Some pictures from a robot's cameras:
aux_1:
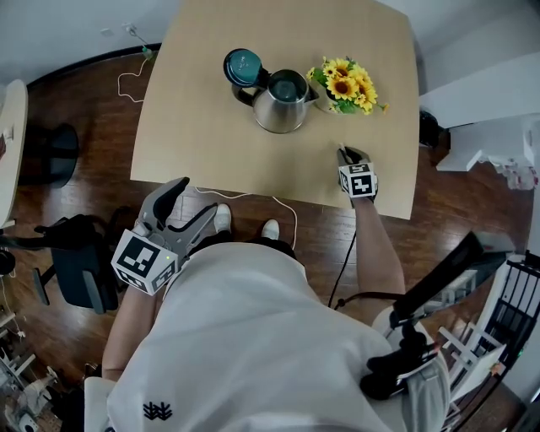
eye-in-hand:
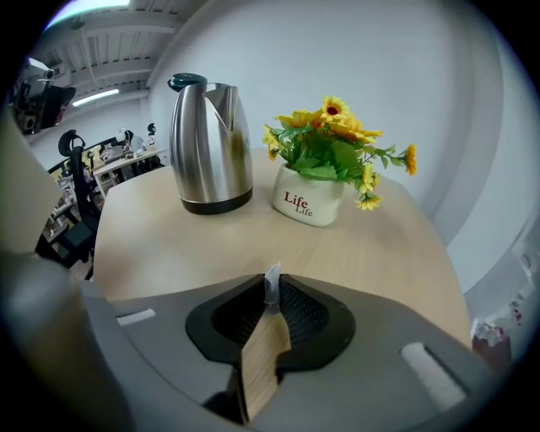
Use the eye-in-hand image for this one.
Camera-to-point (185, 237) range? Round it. Roughly 16 cm from the viewpoint.
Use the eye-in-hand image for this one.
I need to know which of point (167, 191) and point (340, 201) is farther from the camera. Probably point (167, 191).
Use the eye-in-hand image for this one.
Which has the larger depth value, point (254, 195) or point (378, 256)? My answer is point (254, 195).
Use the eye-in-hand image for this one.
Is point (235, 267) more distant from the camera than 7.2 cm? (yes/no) Yes.
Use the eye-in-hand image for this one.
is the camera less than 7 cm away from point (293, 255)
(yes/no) No.
